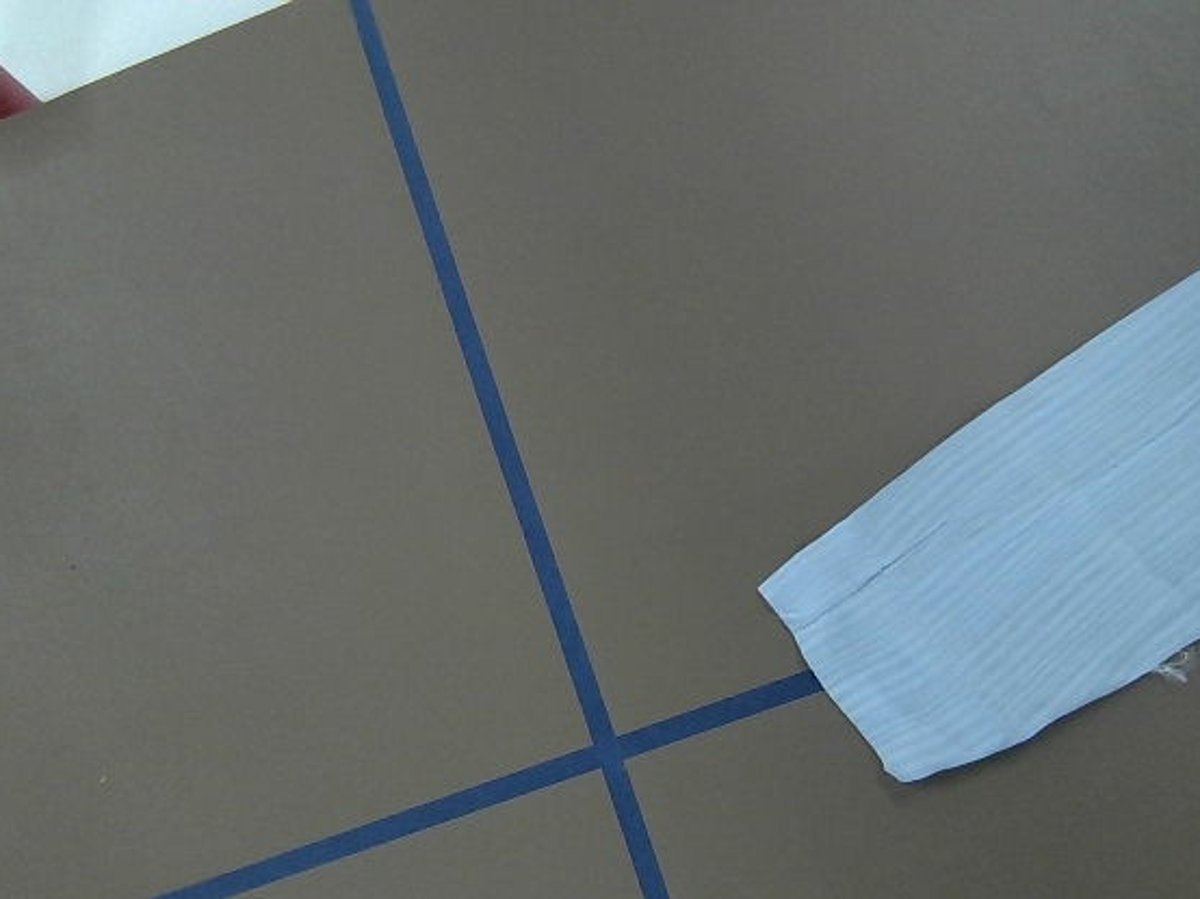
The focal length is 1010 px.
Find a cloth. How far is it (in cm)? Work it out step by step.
Position in the image: (1103, 520)
Opposite edges: (1020, 391), (1190, 642)
Span in pixels = sqrt((1190 - 1020)**2 + (642 - 391)**2) = 303 px
Real span ~ 12.2 cm
Distance = focal length * real span / span in pixels = 1010 * 12.2 / 303 = 40.7 cm
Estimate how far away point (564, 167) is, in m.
0.474
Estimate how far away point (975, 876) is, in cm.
40.3
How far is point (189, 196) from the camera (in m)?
0.495
